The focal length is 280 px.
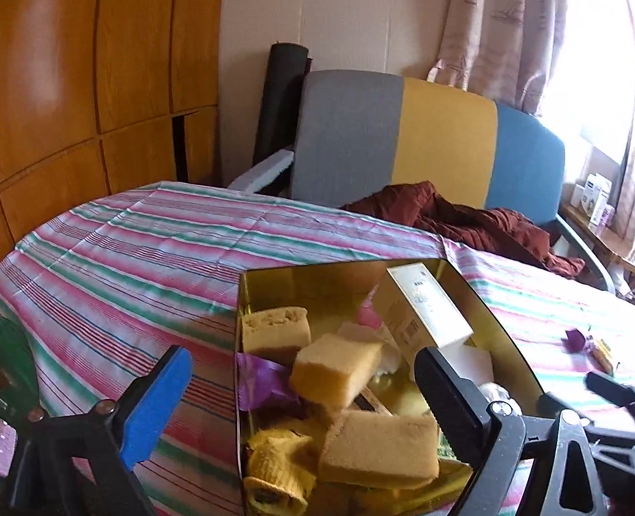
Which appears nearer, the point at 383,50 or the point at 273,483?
the point at 273,483

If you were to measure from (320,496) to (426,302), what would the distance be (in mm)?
193

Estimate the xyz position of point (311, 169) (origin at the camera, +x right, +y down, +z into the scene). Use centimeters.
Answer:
(-2.2, -33.6, 103.6)

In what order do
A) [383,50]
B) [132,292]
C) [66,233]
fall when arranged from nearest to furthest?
[132,292]
[66,233]
[383,50]

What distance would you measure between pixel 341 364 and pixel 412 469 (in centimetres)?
9.5

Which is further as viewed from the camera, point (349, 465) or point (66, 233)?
point (66, 233)

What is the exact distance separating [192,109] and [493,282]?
1259 millimetres

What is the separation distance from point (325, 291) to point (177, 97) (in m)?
1.059

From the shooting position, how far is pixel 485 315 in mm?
284

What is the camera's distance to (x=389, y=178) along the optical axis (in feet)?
3.199

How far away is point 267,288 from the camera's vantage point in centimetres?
33.2

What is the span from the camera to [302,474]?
0.138 meters

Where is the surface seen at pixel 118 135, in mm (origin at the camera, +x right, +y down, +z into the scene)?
(-639, -407, 687)

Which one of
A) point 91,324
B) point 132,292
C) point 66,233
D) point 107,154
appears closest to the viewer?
point 91,324

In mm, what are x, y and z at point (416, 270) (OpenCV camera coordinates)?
(103, 12, 281)

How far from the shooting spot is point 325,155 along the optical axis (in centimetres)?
100.4

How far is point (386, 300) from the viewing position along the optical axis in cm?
27.7

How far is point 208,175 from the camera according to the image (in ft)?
4.174

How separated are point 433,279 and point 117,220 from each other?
605 millimetres

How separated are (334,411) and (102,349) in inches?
10.54

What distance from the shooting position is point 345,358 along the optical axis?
20.7 cm

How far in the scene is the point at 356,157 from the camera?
0.979 metres

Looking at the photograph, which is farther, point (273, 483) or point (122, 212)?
point (122, 212)
